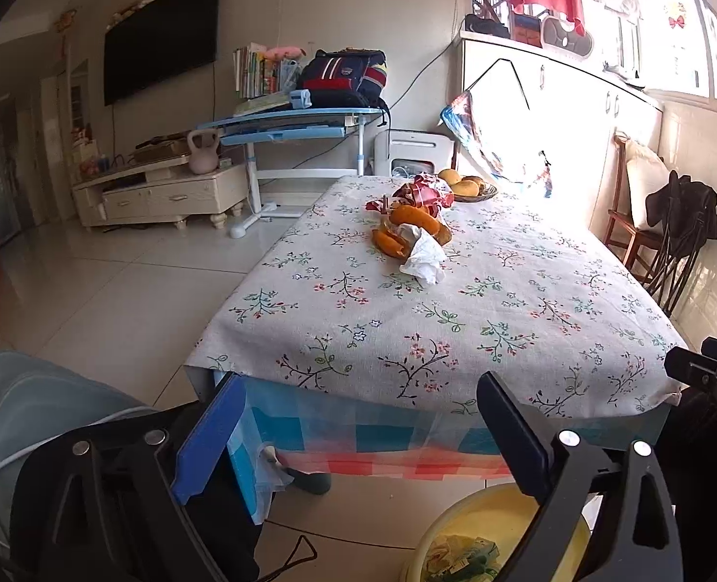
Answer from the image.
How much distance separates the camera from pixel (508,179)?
114.3 cm.
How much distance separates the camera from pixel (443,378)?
20.0 cm.
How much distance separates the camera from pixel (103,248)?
136.8 cm.
